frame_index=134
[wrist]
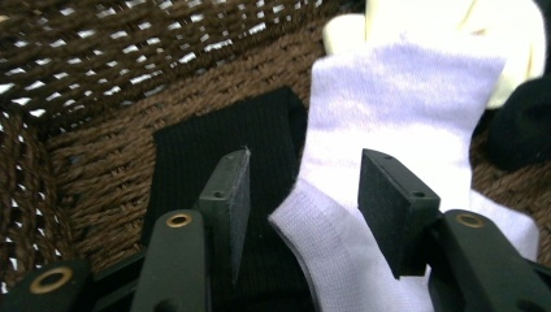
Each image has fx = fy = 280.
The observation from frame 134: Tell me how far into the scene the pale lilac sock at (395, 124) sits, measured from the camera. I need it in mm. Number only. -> 145
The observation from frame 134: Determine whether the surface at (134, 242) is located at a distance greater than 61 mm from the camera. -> Yep.
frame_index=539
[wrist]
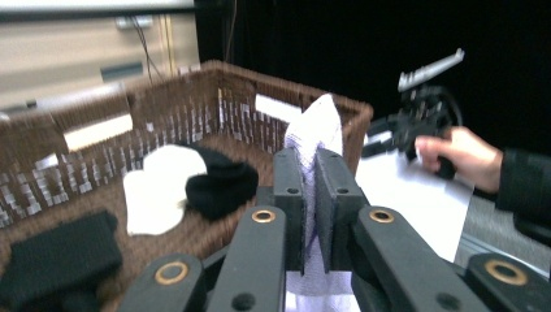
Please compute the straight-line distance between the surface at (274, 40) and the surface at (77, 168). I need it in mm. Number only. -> 1452
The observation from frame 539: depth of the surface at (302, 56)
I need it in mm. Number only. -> 1518
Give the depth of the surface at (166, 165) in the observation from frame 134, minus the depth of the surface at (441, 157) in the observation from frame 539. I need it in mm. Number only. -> -242
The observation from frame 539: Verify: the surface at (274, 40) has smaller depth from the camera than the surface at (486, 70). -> Nope.
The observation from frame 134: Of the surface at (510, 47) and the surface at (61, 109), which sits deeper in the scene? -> surface at (61, 109)
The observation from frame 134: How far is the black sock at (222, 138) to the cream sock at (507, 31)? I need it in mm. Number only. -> 146
